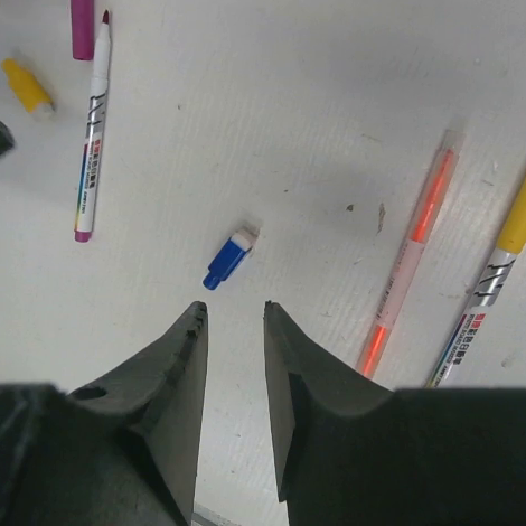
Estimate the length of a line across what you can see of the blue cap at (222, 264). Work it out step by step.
Physical span ≈ 4.5 cm
Opposite edges: (205, 287), (253, 226)
Apparent span = sqrt((253 - 205)^2 + (287 - 226)^2) = 78 px
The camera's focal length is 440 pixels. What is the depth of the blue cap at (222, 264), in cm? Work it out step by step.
Distance = focal length * physical span / apparent span = 440 * 4.5 / 78 = 25.4 cm
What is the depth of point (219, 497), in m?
0.299
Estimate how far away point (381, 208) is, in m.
0.223
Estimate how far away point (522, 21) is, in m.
0.187
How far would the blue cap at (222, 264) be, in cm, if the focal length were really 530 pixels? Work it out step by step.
Distance = focal length * physical span / apparent span = 530 * 4.5 / 78 = 30.6 cm
